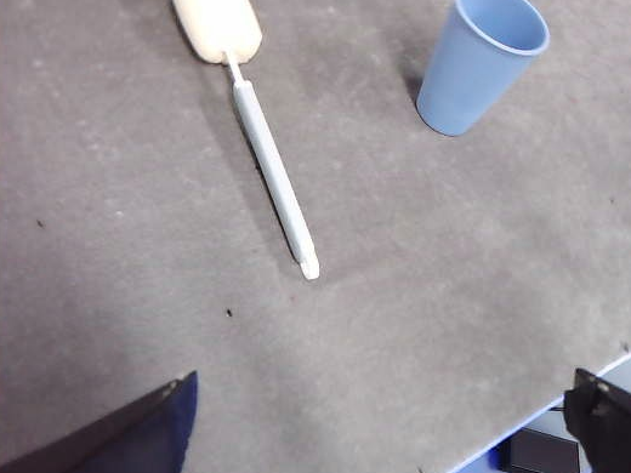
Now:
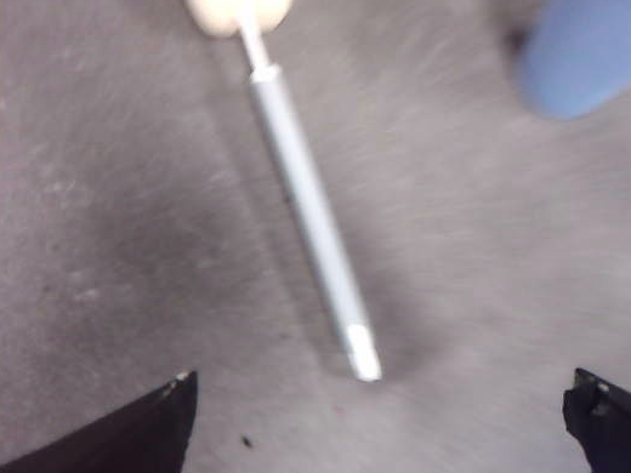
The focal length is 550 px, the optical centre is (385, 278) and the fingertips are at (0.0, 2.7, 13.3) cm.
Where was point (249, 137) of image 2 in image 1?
[229, 127]
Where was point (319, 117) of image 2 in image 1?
[278, 119]
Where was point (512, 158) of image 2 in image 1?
[413, 155]
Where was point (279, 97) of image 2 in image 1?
[252, 100]
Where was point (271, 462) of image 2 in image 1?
[247, 326]
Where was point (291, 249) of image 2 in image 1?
[258, 198]
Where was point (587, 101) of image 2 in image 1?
[462, 119]
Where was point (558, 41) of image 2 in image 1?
[441, 77]
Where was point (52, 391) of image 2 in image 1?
[93, 270]
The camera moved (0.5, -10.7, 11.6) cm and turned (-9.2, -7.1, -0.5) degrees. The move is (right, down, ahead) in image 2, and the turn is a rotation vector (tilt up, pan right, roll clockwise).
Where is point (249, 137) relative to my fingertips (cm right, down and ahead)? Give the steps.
Same point in image 1: (229, 127)
Lens distortion: small
Corrected for the turn = (229, 127) rotated by (9.2, 7.1, 0.5) degrees = (295, 31)
Parallax in y = 31 - 137 = -106 px
Pixels from centre = 31 - 278 = -247 px
Depth = (focal length * move down - pixels from centre * move ahead) / parallax = (550 * (-10.7) - (-247) * 11.6) / (-106) = (-5885 - (-2865.2)) / (-106) = -3019.8 / (-106) = 28.5 cm
Right of the camera = (x - centre x) * depth / focal length = (249 - 385) * 28.5 / 550 = -7.0 cm
Down from the camera = (y - centre y) * depth / focal length = (137 - 278) * 28.5 / 550 = -7.3 cm
From the fingertips = (right, down, depth) - fingertips = (-7.0, -7.3, 28.5) - (0.0, 2.7, 13.3) = (-7.0, -10.0, 15.2) cm
If I closed now, would that point be between the fingertips? no
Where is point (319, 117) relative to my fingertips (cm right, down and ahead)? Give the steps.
Same point in image 1: (278, 119)
Lens distortion: small
Corrected for the turn = (278, 119) rotated by (9.2, 7.1, 0.5) degrees = (345, 21)
Parallax in y = 21 - 117 = -96 px
Pixels from centre = 21 - 278 = -257 px
Depth = (focal length * move down - pixels from centre * move ahead) / parallax = (550 * (-10.7) - (-257) * 11.6) / (-96) = (-5885 - (-2981.2)) / (-96) = -2903.8 / (-96) = 30.2 cm
Right of the camera = (x - centre x) * depth / focal length = (319 - 385) * 30.2 / 550 = -3.6 cm
Down from the camera = (y - centre y) * depth / focal length = (117 - 278) * 30.2 / 550 = -8.8 cm
From the fingertips = (right, down, depth) - fingertips = (-3.6, -8.8, 30.2) - (0.0, 2.7, 13.3) = (-3.6, -11.5, 16.9) cm
If I closed now, would that point be between the fingertips? no
